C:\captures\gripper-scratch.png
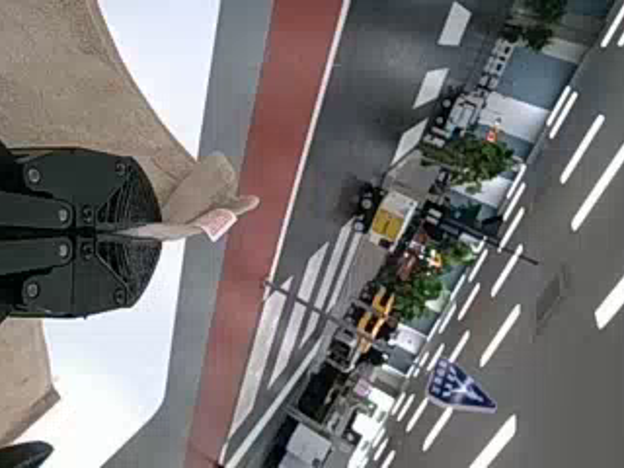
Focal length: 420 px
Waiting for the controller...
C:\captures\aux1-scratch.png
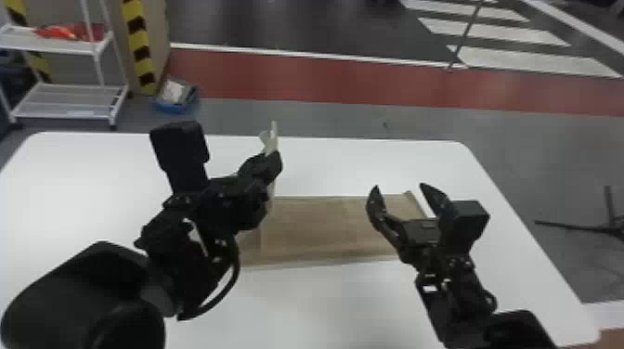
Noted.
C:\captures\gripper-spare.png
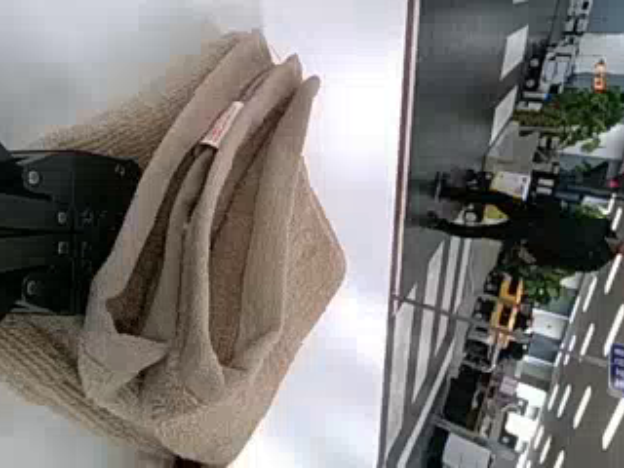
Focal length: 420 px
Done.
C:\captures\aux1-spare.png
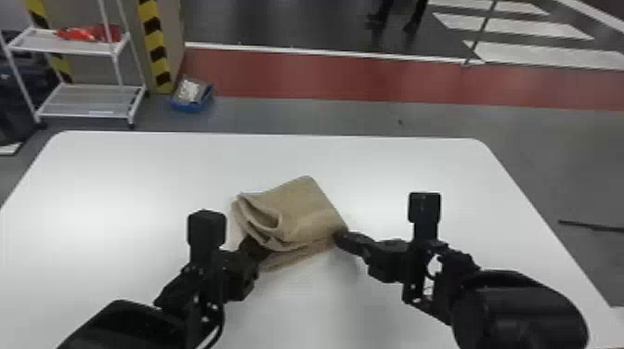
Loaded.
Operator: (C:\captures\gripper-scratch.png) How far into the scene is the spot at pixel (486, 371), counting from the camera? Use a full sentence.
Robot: In camera coordinates, the spot at pixel (486, 371) has a depth of 6.56 m.
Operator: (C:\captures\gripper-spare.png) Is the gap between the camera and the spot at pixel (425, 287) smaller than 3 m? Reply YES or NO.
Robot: NO
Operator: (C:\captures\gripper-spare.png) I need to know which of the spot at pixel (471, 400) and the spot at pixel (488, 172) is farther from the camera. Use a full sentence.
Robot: Comparing the spot at pixel (471, 400) with the spot at pixel (488, 172), the object at greater depth is the spot at pixel (471, 400).
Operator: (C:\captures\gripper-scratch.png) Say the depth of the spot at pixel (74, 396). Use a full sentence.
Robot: The spot at pixel (74, 396) appears at a camera distance of 0.56 m.
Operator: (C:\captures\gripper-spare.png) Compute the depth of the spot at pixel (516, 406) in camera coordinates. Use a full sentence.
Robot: The distance between the lens and the spot at pixel (516, 406) is 9.85 m.
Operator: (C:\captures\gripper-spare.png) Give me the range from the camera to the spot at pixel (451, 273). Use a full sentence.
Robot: Looking through the camera, the spot at pixel (451, 273) is about 5.83 m away.
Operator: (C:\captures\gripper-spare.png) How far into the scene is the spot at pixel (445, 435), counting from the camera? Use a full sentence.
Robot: The distance between the lens and the spot at pixel (445, 435) is 7.91 m.
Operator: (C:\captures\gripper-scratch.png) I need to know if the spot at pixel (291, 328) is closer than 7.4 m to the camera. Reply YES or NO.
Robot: YES
